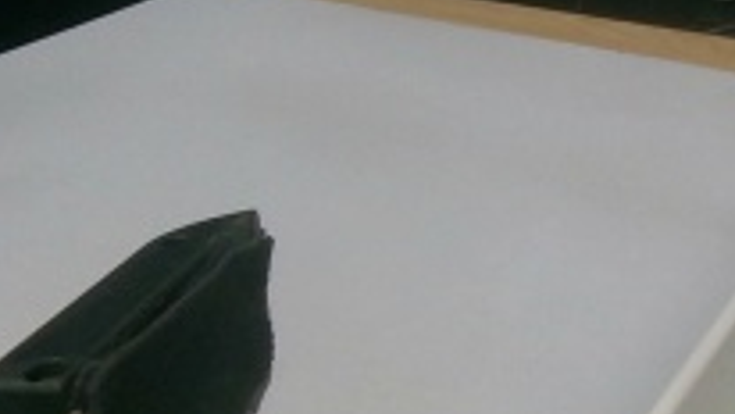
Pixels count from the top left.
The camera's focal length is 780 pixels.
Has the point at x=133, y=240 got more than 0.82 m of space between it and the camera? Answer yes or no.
no
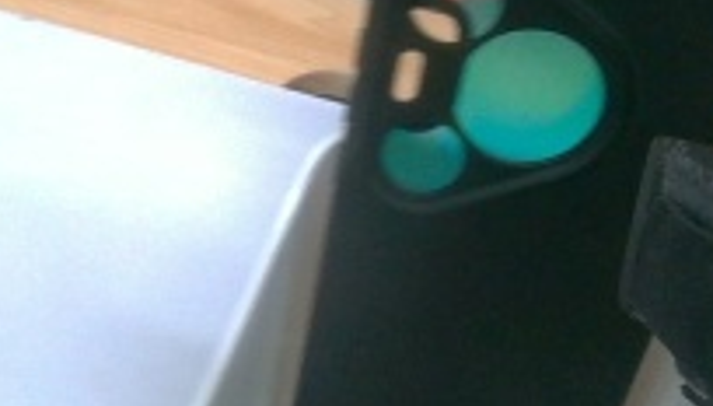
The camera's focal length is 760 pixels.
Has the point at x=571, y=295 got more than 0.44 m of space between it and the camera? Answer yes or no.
no
